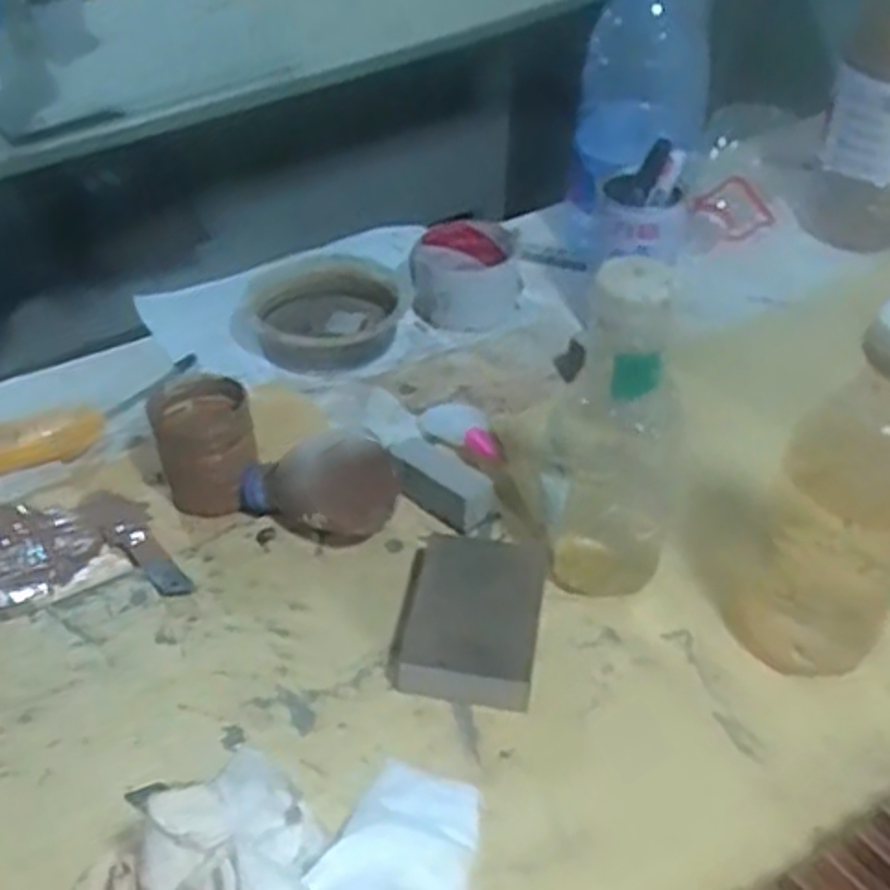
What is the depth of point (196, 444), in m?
0.678
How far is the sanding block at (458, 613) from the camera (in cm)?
59.8
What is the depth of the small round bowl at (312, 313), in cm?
82.9
